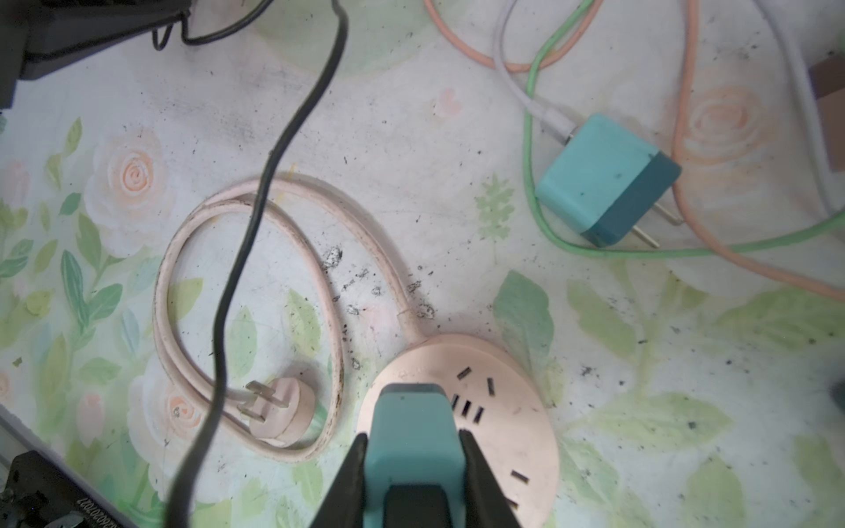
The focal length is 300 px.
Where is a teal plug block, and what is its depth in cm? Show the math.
Location: (608, 177)
Edge pixels: (565, 148), (645, 213)
Apparent span = √((645 - 565)² + (213 - 148)²) = 103 px
Real span ≈ 4.4 cm
Depth = focal length · real span / apparent span = 300 · 4.4 / 103 = 12.8 cm
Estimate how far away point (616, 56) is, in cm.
15.6
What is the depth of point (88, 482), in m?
0.25
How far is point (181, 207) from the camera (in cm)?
22.4
